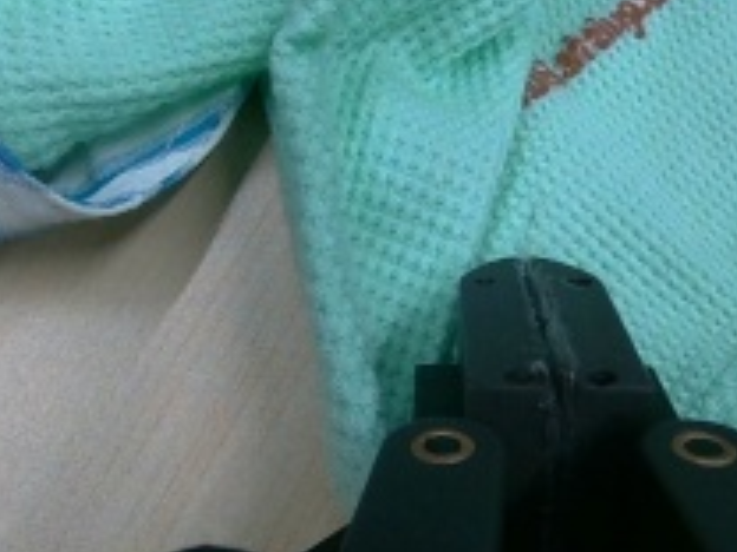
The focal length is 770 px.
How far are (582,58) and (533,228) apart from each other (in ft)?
0.131

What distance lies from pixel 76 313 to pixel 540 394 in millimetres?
72

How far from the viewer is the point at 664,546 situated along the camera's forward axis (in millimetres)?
59

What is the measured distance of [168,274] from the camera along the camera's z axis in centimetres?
11.5

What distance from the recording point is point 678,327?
11.0 centimetres

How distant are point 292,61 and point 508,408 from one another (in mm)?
56

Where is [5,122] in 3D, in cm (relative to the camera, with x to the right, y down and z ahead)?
(-4.4, -1.9, 10.0)

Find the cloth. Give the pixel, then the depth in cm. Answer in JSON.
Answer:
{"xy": [699, 83], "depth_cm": 13.0}

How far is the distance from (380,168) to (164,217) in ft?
0.121

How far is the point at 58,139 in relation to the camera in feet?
0.340

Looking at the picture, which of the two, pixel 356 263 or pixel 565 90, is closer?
pixel 356 263

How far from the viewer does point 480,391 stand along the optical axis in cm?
6.8

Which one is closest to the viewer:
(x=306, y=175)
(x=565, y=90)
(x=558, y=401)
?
(x=558, y=401)

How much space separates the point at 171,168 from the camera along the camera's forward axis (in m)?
0.110

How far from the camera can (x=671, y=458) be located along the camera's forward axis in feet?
0.197

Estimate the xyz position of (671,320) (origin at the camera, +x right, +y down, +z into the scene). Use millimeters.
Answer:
(44, 6, 108)

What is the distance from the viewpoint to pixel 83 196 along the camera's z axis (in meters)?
0.107

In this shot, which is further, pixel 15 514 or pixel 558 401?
pixel 15 514
